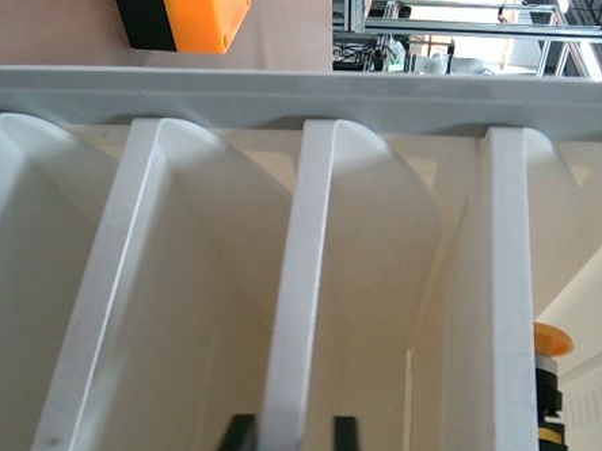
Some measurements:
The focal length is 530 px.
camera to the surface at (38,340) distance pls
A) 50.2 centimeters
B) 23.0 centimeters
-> B)
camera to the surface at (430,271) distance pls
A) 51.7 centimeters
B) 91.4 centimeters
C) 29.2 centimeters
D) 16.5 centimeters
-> C)
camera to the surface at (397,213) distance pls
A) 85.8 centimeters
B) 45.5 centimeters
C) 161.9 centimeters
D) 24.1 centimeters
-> D)
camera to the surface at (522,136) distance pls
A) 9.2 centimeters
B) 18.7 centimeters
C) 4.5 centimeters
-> B)
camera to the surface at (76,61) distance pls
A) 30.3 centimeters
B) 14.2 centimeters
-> A)
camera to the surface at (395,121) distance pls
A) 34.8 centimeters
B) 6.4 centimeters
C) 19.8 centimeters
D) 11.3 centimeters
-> C)
